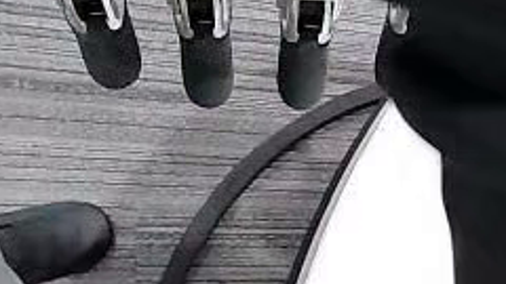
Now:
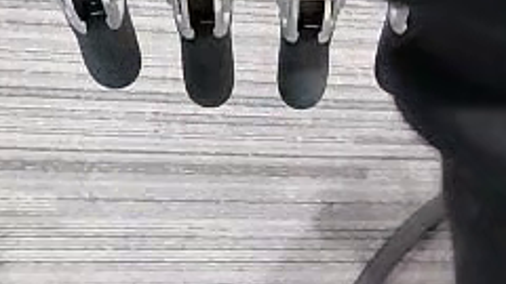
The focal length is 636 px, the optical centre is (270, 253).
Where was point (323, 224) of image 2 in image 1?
[172, 149]
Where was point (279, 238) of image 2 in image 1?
[126, 161]
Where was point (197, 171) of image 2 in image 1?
[41, 87]
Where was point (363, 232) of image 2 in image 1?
[212, 159]
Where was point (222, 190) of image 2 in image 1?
[67, 108]
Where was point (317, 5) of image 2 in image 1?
on the gripper
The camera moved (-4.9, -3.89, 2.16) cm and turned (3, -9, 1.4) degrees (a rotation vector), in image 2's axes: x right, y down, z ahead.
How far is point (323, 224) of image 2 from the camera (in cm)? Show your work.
Match in image 1: (172, 149)
Lens distortion: small
Without the rotation = (172, 149) rotated by (-3, 9, -1.4) degrees = (271, 185)
Shift in x = 271 - 323 = -52 px
Pixels from centre = 271 - 270 = 1 px
Depth = (focal length * move right - pixels from centre * move ahead) / shift = (636 * (-4.9) - 1 * 2.16) / (-52) = (-3116.4 - 2.16) / (-52) = -3118.56 / (-52) = 60.0 cm
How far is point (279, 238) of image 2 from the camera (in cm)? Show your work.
Match in image 1: (126, 161)
Lens distortion: small
Without the rotation = (126, 161) rotated by (-3, 9, -1.4) degrees = (227, 199)
Shift in x = 227 - 279 = -52 px
Pixels from centre = 227 - 270 = -43 px
Depth = (focal length * move right - pixels from centre * move ahead) / shift = (636 * (-4.9) - (-43) * 2.16) / (-52) = (-3116.4 - (-92.88)) / (-52) = -3023.52 / (-52) = 58.1 cm
